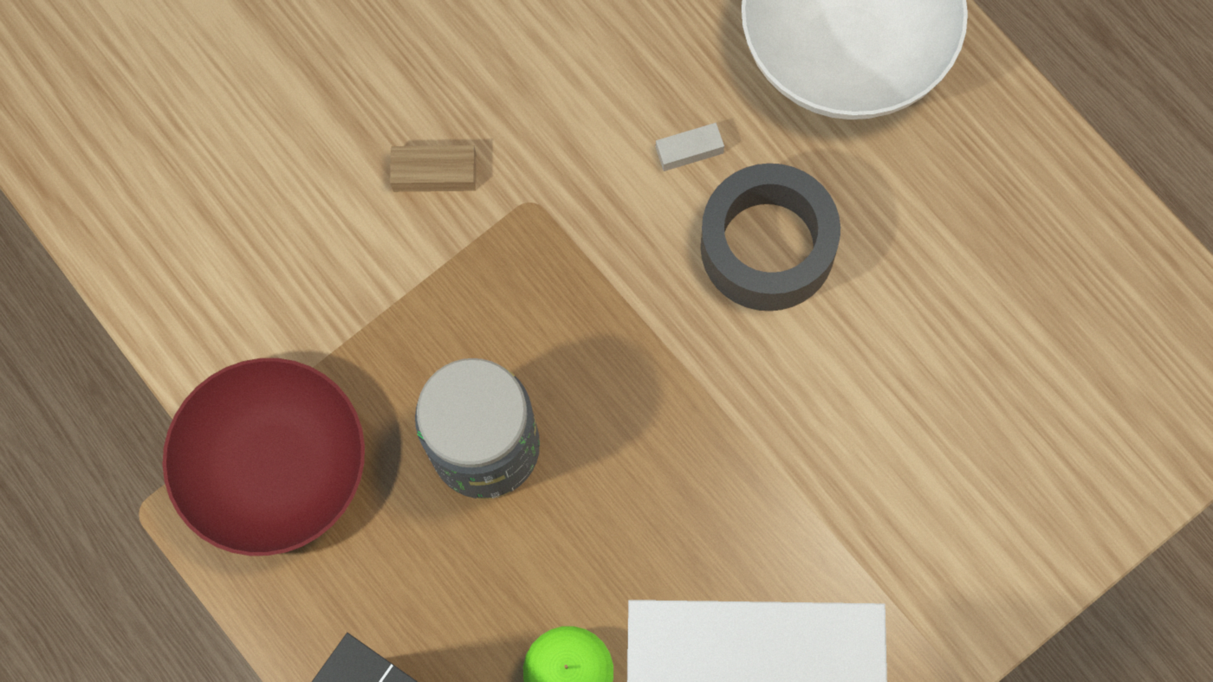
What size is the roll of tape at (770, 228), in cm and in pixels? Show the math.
Real size ≈ 12.0 cm
Edges: (751, 308), (786, 165)
Size in pixels = √((786 - 751)² + (308 - 165)²) = 147 px
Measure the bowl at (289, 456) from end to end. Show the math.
Real size ≈ 15.9 cm
Edges: (163, 456), (364, 456)
Size in pixels = 364 - 163 = 201 px
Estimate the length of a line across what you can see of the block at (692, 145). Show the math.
Real size ≈ 5.6 cm
Edges: (658, 156), (721, 137)
Size in pixels = √((721 - 658)² + (156 - 137)²) = 66 px
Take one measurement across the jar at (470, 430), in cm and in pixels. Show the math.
Real size ≈ 8.6 cm
Edges: (421, 443), (533, 414)
Size in pixels = √((533 - 421)² + (443 - 414)²) = 116 px
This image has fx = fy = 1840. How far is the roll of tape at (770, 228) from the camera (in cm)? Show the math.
Depth = focal length × real size / size in pixels = 1840 × 12.0 / 147 = 150.2 cm
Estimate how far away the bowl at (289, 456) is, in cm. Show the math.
Depth = focal length × real size / size in pixels = 1840 × 15.9 / 201 = 145.6 cm
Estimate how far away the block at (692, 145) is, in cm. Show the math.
Depth = focal length × real size / size in pixels = 1840 × 5.6 / 66 = 156.1 cm
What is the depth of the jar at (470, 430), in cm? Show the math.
Depth = focal length × real size / size in pixels = 1840 × 8.6 / 116 = 136.4 cm
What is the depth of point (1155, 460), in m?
1.48
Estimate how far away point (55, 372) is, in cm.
247.9
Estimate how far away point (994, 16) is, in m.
2.59
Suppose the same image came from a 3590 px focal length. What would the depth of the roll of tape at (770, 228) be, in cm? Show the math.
Depth = focal length × real size / size in pixels = 3590 × 12.0 / 147 = 293.1 cm
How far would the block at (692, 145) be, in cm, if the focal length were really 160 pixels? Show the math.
Depth = focal length × real size / size in pixels = 160 × 5.6 / 66 = 13.6 cm
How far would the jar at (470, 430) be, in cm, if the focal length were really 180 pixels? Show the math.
Depth = focal length × real size / size in pixels = 180 × 8.6 / 116 = 13.3 cm
